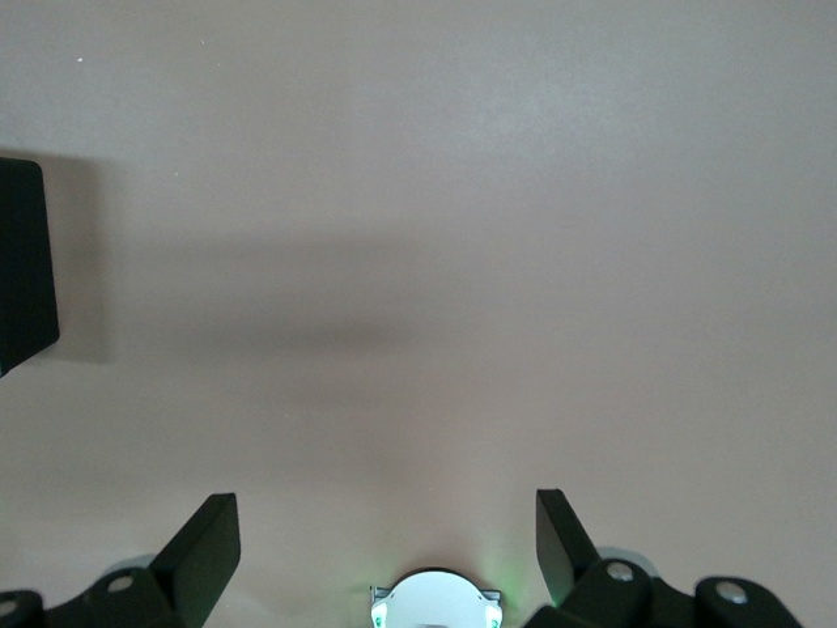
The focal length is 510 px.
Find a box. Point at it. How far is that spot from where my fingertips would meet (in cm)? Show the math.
Where the fingertips would meet: at (388, 500), depth ≈ 16.4 cm
Box: at (24, 262), depth ≈ 56.8 cm
Forward = object depth - fingertip depth = 56.8 - 16.4 = 40.4 cm
Right of the fingertips ≈ -44.0 cm
Down from the fingertips ≈ -12.1 cm
Distance = √(forward² + right² + down²) = √(40.4² + (-44.0)² + (-12.1)²) = 60.9 cm
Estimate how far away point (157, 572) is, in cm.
11.2
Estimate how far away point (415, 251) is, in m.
0.599
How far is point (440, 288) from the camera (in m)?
0.610
